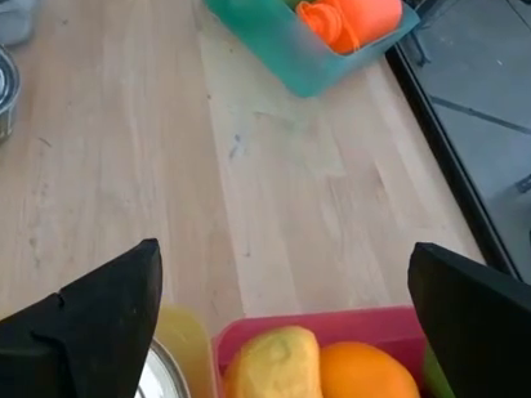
<question>Would the small silver can @ (161, 397) be on the left or right hand side of a person facing the camera head-on?
[A] left
[B] right</question>
<answer>[B] right</answer>
<question>To line up the gripper with the small silver can @ (161, 397), which way, left or right, should the small silver can @ (161, 397) be moved in the camera's view?
[A] right
[B] left</question>
<answer>[A] right</answer>
